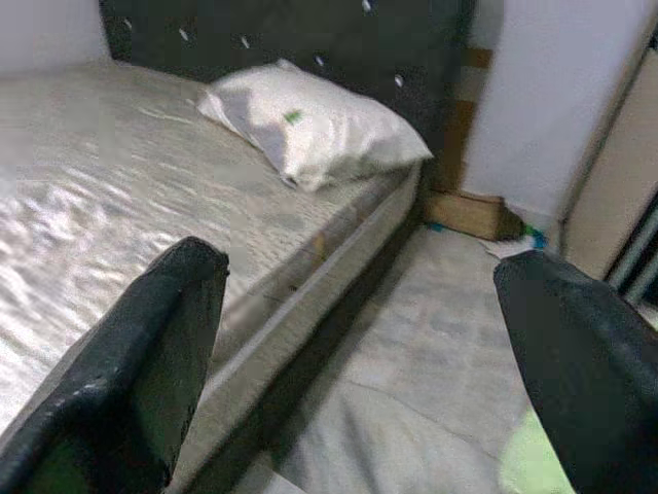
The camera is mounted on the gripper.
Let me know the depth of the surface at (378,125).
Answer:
0.965 m
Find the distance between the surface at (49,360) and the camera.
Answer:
0.516 m
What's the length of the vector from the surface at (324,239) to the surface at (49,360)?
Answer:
0.468 m
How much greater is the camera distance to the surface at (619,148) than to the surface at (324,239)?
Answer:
0.234 m
